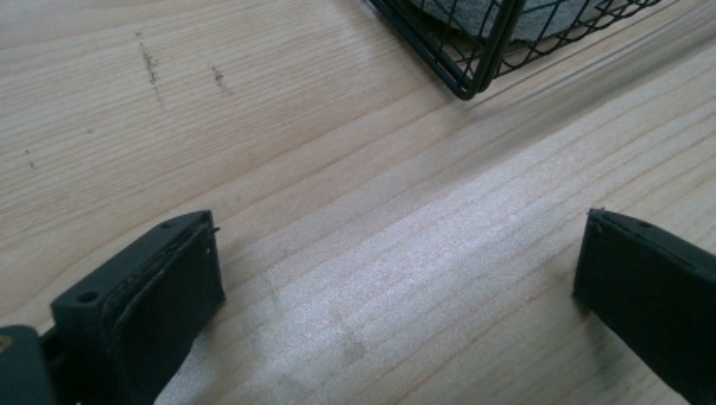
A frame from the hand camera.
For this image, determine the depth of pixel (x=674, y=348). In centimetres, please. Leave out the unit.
6.5

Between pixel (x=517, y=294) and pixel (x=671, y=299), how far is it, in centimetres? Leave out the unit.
3.7

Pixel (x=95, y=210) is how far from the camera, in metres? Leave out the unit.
0.111

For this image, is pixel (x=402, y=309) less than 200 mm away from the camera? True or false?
true

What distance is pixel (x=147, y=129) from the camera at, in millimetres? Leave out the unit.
124

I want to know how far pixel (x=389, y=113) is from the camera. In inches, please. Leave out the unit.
5.0

